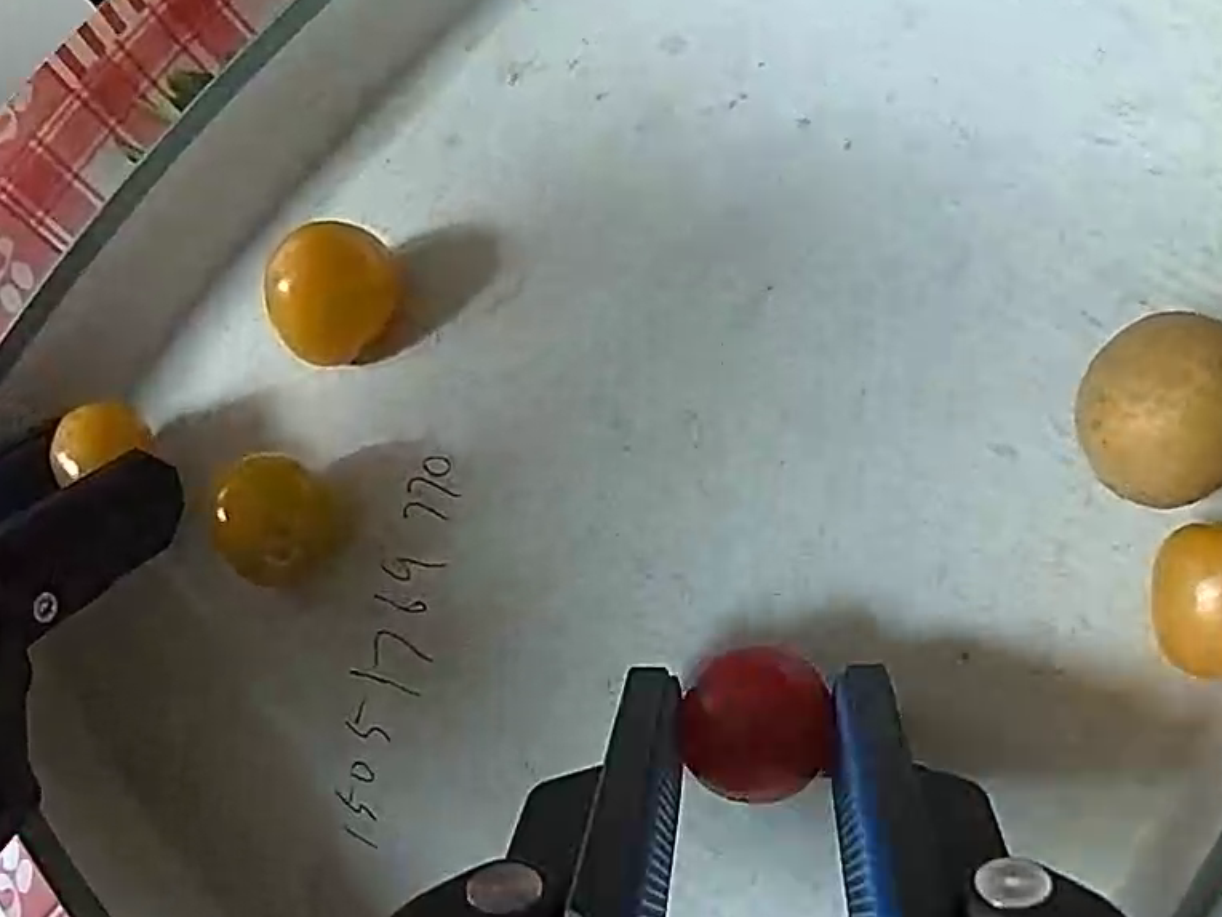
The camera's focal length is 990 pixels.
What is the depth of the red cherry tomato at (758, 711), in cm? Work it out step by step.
Real span: about 2.0 cm
Opposite edges: (758, 644), (758, 804)
Span in pixels = 804 - 644 = 160 px
Depth = focal length * real span / span in pixels = 990 * 2.0 / 160 = 12.4 cm
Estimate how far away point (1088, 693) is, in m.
0.124
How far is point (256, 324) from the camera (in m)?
0.179
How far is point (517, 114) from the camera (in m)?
0.187
